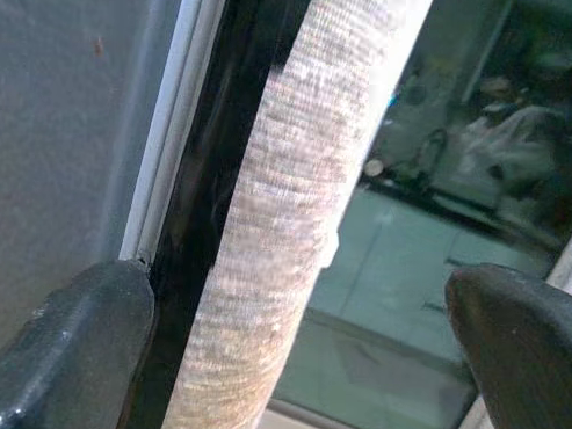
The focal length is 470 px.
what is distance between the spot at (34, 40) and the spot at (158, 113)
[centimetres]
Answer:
2.8 centimetres
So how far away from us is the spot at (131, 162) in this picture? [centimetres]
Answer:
9.6 centimetres
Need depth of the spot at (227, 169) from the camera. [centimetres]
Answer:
9.7 centimetres
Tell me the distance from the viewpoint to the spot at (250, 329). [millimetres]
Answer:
117 millimetres
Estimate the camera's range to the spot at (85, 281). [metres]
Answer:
0.079 metres
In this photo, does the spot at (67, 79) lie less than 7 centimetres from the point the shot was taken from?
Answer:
No
